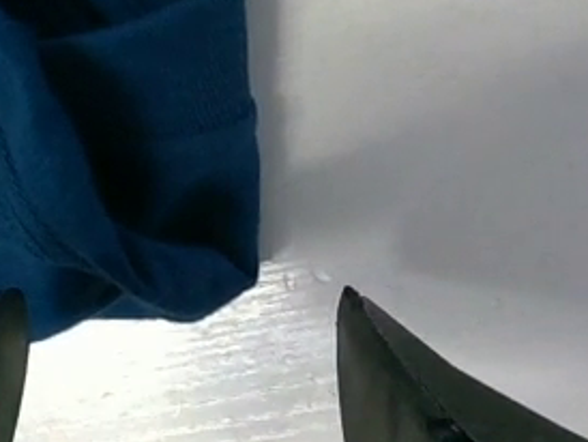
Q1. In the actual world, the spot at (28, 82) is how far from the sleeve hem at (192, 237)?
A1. approx. 4.3 cm

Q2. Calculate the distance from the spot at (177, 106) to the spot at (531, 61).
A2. approx. 6.2 cm

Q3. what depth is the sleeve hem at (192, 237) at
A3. approx. 16.5 cm

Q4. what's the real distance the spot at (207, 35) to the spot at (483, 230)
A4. approx. 6.2 cm

